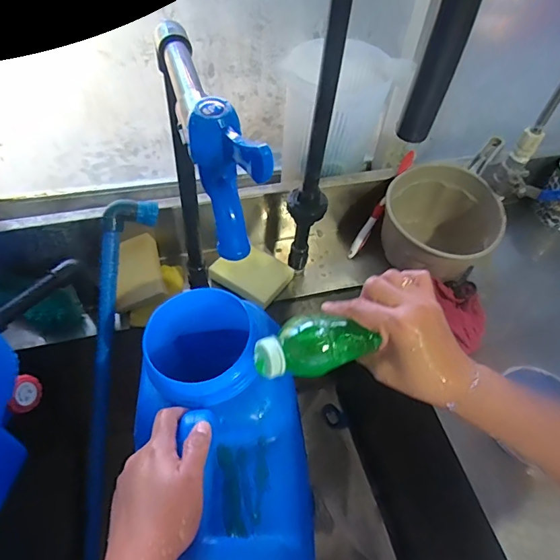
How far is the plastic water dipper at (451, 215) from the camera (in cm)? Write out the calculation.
Edges: (382, 222), (506, 222)
Physical size parallel to the image plane ≈ 18.9 cm
Size in pixels = 506 - 382 = 124 px
Focal length ≈ 440 px
Depth = focal length × physical size / size in pixels = 440 × 18.9 / 124 = 67.1 cm
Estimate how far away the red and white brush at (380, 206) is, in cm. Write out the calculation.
Edges: (414, 150), (349, 258)
Physical size parallel to the image plane ≈ 19.6 cm
Size in pixels = √((414 - 349)² + (258 - 150)²) = 126 px
Depth = focal length × physical size / size in pixels = 440 × 19.6 / 126 = 68.4 cm
